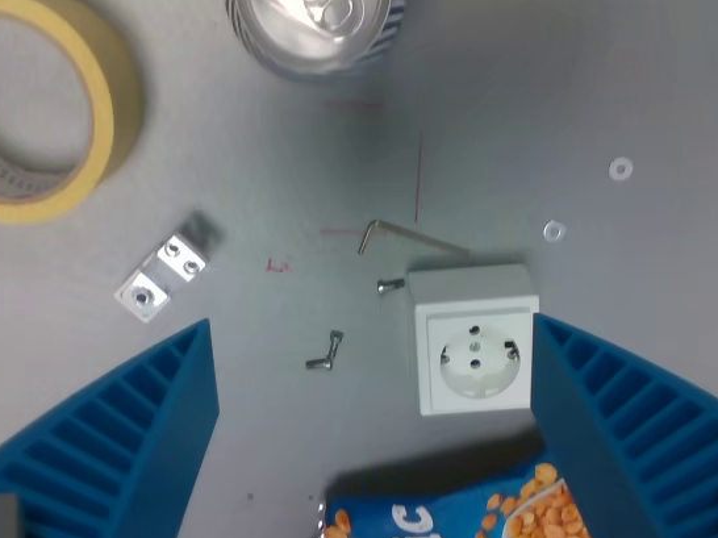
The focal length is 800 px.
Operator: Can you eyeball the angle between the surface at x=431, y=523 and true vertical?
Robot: 86°
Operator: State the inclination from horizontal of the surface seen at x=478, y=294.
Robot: 85°
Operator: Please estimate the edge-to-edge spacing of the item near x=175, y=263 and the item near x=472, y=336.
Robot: 0.104 m
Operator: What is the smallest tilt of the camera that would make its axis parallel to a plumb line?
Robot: 20°
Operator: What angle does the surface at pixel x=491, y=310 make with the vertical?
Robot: 69°
